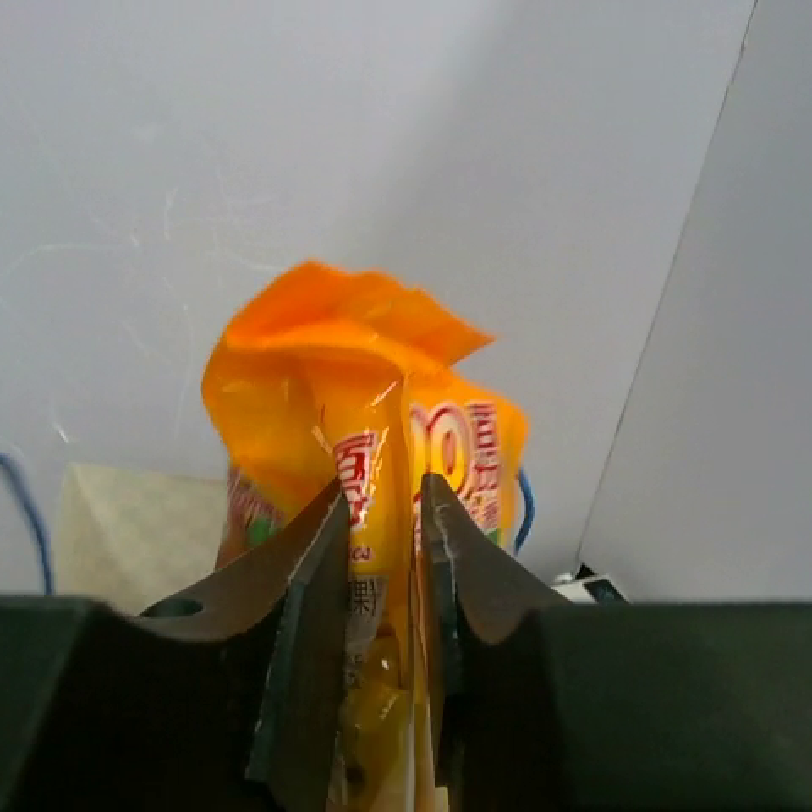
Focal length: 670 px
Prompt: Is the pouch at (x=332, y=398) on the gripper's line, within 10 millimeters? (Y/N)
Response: N.

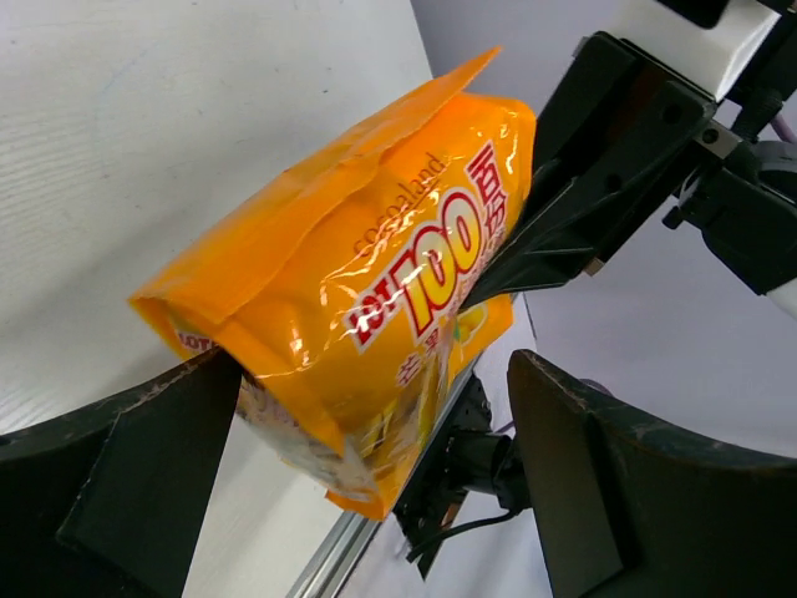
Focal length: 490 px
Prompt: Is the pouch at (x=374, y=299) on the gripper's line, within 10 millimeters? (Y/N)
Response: N.

